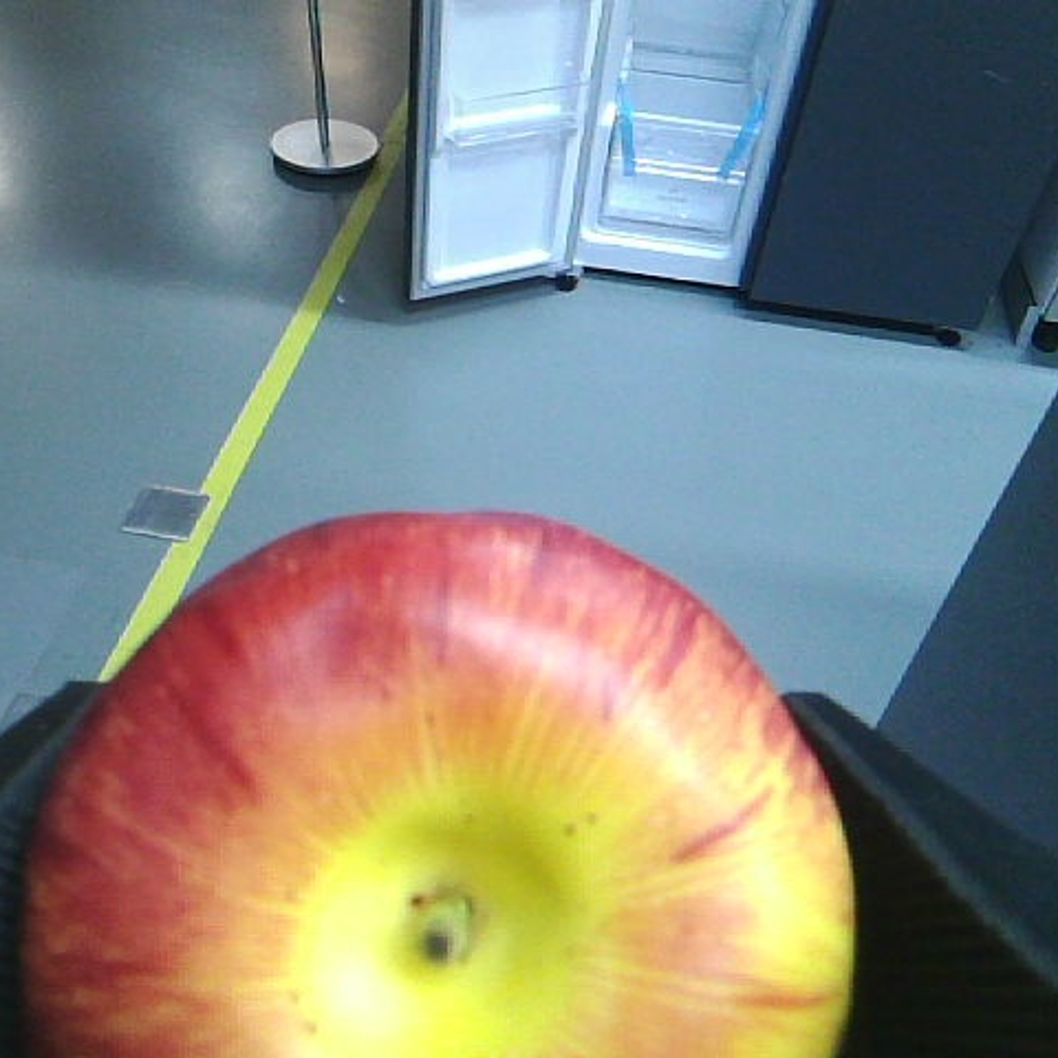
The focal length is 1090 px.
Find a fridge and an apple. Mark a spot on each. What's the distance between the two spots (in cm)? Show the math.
Fridge: at (594, 133), depth ≈ 214.3 cm
Apple: at (441, 783), depth ≈ 8.7 cm
Gap across the image ≈ 79.0 cm
Depth gap = 214.3 - 8.7 = 205.6 cm
Total distance = √(gap across the image² + depth gap²) = √(79.0² + 205.6²) = 220.3 cm
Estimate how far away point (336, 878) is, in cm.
8.5
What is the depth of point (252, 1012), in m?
0.080
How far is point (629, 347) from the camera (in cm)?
221.7
